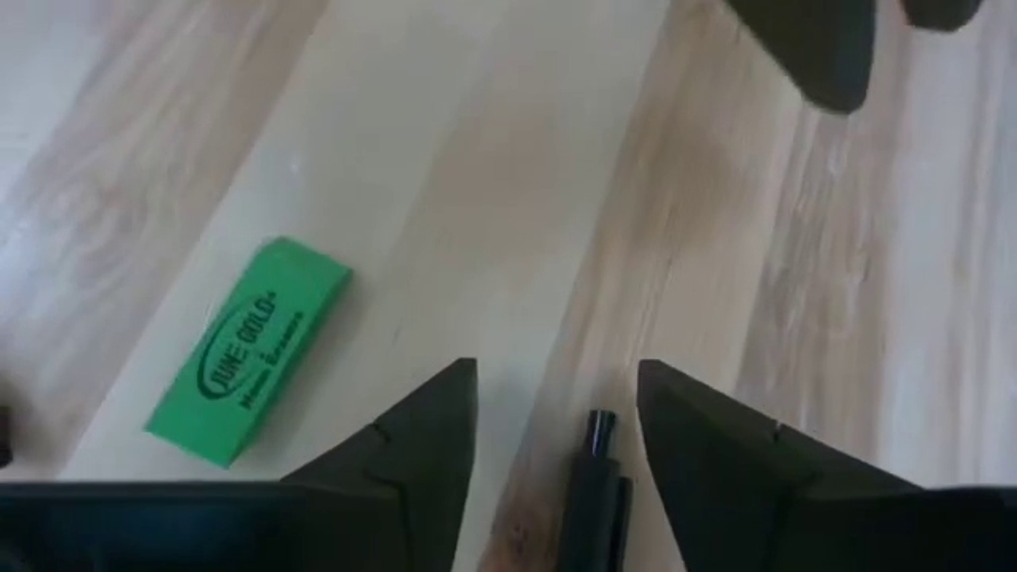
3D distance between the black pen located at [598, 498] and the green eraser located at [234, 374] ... 8.0 cm.
